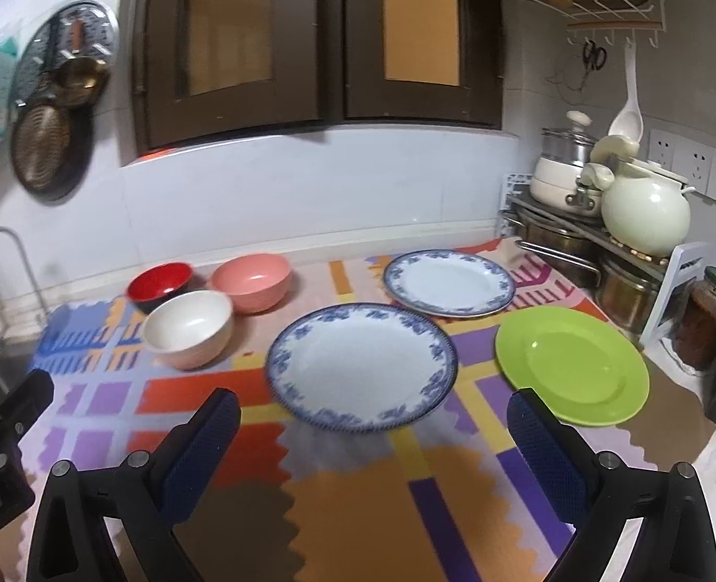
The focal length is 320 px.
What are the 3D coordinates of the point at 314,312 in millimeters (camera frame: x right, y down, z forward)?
(-60, 29, 442)

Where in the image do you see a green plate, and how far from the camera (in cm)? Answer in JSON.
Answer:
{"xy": [572, 364], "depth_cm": 33.5}

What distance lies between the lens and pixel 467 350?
15.07 inches

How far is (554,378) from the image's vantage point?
0.32 m

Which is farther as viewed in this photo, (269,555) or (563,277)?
(563,277)

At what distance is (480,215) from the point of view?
0.63 meters

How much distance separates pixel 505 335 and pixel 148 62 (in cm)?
73.3

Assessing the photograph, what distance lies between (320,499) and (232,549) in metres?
0.09

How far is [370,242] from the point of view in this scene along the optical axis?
587 millimetres

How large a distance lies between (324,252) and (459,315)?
0.882 ft

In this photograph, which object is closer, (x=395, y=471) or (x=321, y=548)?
(x=321, y=548)

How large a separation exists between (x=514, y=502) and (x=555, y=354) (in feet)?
0.71

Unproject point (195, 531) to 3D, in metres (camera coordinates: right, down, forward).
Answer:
(-0.138, 0.197, 0.189)

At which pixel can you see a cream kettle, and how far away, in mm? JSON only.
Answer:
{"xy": [643, 210], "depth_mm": 293}

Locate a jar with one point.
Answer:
(709,316)

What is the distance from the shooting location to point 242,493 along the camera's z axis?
8.95 inches

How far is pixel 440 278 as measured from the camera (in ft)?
1.75

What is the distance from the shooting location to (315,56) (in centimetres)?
38.3

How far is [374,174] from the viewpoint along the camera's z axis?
542mm

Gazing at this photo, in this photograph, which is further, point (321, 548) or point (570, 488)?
point (321, 548)
